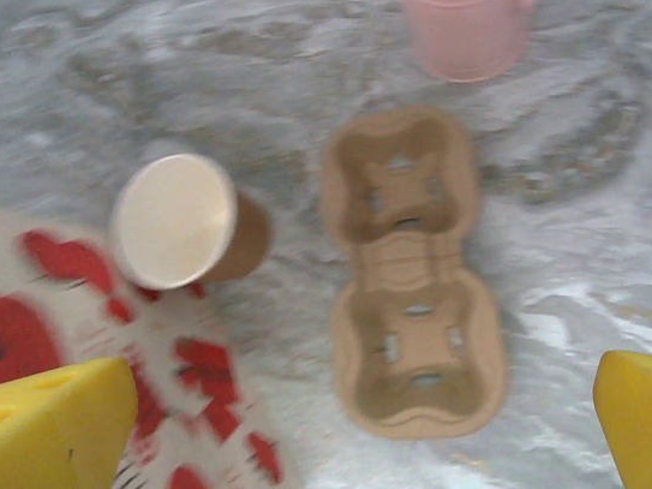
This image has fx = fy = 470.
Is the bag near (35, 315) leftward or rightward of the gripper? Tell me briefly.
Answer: My answer: left.
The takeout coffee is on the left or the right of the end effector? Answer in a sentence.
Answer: It's left for the takeout coffee.
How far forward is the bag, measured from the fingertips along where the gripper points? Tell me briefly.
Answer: Looks like 11 centimeters.
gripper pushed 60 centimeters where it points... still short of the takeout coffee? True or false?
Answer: False
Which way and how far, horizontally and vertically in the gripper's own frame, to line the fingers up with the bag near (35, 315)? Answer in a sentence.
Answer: The gripper should go 15 centimeters left and 7 centimeters down.
